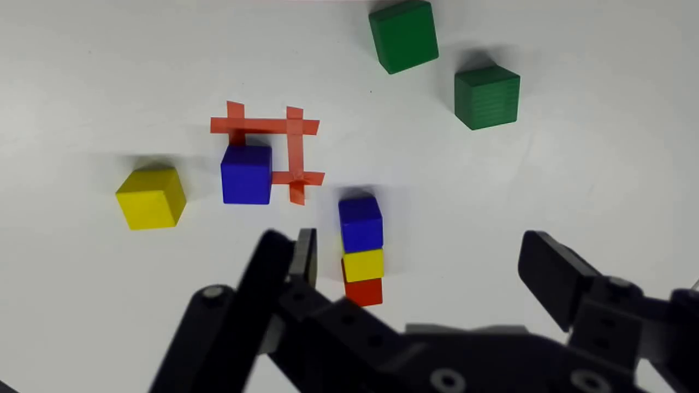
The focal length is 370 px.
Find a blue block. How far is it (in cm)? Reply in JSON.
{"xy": [246, 164], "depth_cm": 38.8}
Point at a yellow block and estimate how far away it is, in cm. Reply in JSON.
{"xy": [151, 200], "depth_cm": 39.6}
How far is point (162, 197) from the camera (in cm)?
39.6
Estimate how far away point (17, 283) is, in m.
0.496
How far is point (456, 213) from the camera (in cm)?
51.7
